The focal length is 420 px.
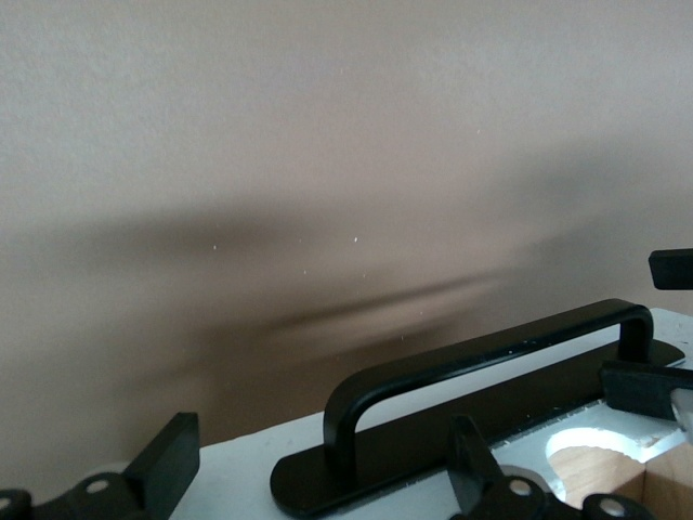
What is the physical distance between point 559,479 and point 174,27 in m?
0.274

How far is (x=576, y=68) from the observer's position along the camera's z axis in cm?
34.3

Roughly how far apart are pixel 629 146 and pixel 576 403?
329 mm

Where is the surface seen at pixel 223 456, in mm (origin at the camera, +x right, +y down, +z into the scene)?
(-48, 73, 160)

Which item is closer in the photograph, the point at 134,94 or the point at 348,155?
the point at 134,94

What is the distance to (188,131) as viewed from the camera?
235 mm

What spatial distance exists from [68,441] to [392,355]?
223mm

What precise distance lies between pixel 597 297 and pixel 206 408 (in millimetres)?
389

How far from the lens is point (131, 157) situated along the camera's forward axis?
0.226m

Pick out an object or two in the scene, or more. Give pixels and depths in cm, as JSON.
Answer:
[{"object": "handle", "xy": [488, 353], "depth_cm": 16.1}]

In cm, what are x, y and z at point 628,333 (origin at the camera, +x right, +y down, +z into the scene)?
(12.8, 3.1, 19.1)

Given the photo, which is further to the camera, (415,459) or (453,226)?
(453,226)

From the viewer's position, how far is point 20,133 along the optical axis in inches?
8.01

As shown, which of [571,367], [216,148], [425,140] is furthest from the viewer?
[425,140]

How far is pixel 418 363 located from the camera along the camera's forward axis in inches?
6.17

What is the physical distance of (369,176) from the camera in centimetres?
28.8

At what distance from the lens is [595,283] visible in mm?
425

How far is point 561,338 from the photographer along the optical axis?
17.1 cm
